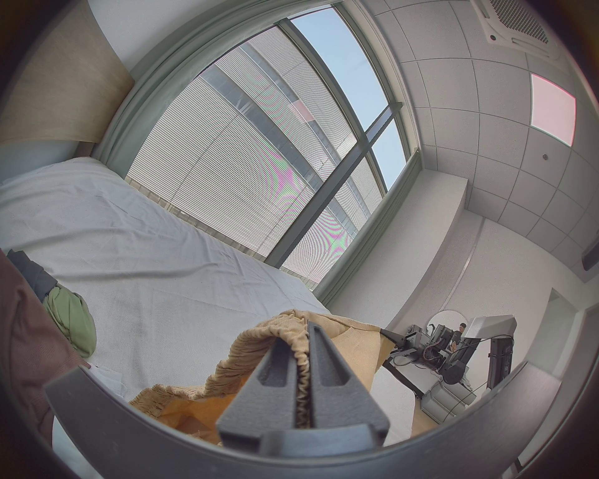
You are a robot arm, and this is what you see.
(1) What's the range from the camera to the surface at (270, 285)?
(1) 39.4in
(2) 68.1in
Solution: 1
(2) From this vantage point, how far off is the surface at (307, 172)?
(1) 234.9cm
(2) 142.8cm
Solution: 2
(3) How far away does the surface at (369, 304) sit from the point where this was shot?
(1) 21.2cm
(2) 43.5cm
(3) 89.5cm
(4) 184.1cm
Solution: 4
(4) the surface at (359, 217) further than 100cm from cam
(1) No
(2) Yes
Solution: 2
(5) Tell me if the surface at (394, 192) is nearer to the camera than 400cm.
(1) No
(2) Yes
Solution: 2
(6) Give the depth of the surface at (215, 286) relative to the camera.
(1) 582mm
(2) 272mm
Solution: 1
